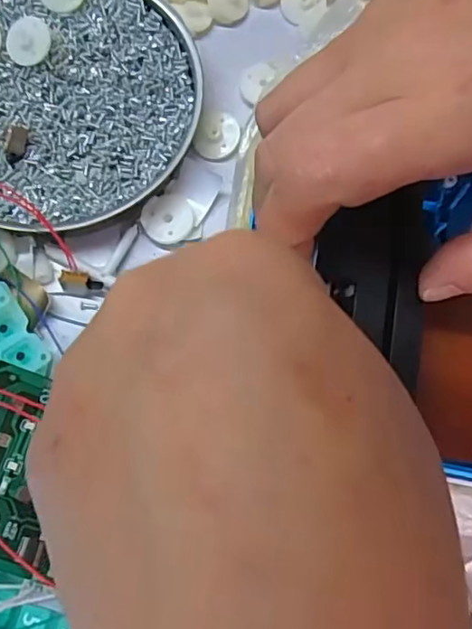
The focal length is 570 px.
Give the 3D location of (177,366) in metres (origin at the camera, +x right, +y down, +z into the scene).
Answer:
(-0.011, 0.009, 0.105)

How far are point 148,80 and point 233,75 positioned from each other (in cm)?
4.2

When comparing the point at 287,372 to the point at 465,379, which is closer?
the point at 287,372

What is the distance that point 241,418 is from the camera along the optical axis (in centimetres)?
9.6

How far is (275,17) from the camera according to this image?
28.5 cm

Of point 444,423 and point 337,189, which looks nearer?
point 337,189

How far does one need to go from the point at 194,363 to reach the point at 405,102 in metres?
0.09

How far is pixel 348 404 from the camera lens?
0.10 metres

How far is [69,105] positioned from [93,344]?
192 millimetres

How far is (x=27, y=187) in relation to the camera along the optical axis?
0.831 feet

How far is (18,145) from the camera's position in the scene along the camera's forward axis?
0.836 ft

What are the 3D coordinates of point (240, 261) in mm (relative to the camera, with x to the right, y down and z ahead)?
(1, -11, 113)

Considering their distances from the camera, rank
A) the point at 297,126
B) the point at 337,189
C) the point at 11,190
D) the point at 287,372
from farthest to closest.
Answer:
the point at 11,190, the point at 297,126, the point at 337,189, the point at 287,372

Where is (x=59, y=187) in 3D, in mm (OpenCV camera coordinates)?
(-81, -58, 253)

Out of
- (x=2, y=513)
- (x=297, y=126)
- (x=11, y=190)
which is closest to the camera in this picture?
(x=297, y=126)

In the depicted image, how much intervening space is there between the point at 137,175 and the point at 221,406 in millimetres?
187

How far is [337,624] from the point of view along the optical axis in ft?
0.26

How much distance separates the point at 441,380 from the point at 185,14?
0.21 meters

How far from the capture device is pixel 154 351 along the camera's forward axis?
0.355ft

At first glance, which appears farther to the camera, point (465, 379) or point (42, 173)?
point (42, 173)

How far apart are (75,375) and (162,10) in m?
0.21

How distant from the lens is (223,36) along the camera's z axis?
28.1cm

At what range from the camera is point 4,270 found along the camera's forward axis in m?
0.25
